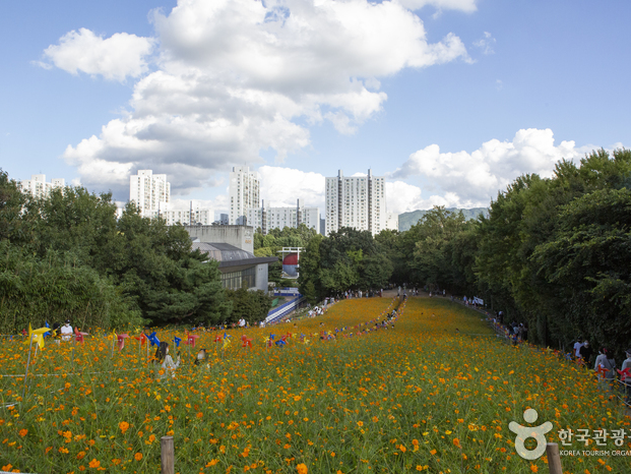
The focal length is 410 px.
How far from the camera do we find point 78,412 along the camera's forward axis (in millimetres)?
5077

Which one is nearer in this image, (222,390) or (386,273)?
(222,390)

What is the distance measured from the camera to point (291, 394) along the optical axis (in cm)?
612

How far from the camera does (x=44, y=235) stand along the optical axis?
21389 millimetres

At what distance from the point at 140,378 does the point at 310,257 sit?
4857cm

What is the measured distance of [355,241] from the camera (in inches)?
2180

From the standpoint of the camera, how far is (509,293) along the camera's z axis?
3016 cm

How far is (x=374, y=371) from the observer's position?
8398 millimetres

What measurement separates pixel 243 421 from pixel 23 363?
4620mm

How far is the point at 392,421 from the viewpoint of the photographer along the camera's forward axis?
534cm

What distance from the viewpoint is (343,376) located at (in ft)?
26.5

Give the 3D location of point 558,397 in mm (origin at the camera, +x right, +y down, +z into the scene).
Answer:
(4157, 2741, 6883)

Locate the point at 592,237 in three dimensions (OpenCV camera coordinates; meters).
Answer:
(8.00, 0.02, 11.58)

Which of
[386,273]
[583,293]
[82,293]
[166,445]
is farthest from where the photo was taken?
[386,273]

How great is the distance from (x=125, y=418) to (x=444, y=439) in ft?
12.9

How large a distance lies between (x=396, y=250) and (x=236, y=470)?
66.4 m

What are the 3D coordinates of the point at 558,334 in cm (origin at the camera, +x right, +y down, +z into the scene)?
(1159, 464, 1919)

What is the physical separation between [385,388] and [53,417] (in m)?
4.66

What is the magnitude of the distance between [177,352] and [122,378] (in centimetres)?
295

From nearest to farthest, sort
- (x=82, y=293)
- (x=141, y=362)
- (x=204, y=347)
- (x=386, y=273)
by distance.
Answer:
(x=141, y=362) < (x=204, y=347) < (x=82, y=293) < (x=386, y=273)

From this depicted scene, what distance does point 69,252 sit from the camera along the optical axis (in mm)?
19356

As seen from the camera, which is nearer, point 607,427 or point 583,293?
point 607,427
